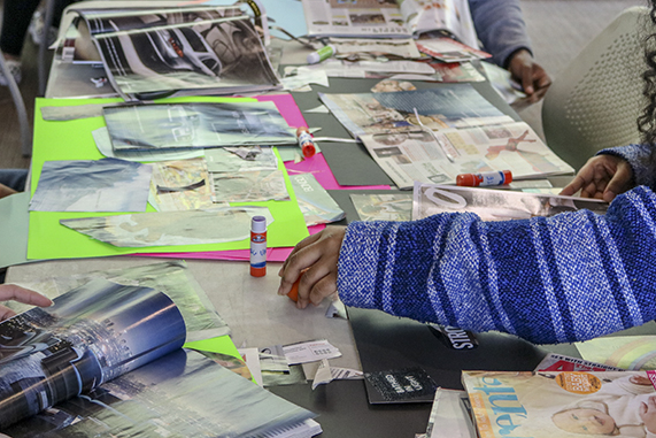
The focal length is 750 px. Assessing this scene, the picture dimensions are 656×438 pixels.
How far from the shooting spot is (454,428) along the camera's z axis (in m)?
0.76

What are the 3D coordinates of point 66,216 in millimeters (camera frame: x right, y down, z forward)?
(-392, -3, 1134)

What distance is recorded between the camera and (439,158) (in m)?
1.39

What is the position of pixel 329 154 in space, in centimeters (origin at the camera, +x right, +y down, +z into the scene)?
(0, -12, 138)

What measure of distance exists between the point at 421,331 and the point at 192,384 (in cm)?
30

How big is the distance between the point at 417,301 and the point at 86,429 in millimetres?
371

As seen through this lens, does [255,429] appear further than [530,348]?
No

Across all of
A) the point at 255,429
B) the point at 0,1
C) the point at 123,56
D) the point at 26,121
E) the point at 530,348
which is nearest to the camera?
the point at 255,429

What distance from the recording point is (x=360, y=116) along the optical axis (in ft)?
5.02

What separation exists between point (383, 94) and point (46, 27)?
5.62ft

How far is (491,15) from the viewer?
223 centimetres

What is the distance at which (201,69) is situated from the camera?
1629 mm

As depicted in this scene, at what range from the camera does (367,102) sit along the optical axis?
5.24 ft

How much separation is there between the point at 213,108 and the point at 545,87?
912 millimetres

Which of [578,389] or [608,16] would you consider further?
[608,16]

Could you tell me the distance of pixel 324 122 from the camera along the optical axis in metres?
1.50

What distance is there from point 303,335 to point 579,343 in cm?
34

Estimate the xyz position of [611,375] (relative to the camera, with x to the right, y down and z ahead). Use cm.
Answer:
(31, 17, 81)

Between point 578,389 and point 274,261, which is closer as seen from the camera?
point 578,389

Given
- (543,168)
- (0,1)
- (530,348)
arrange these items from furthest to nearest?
(0,1) → (543,168) → (530,348)

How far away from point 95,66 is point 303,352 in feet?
3.44

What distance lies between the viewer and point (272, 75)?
5.44ft

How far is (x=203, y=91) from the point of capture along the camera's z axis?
5.15 feet
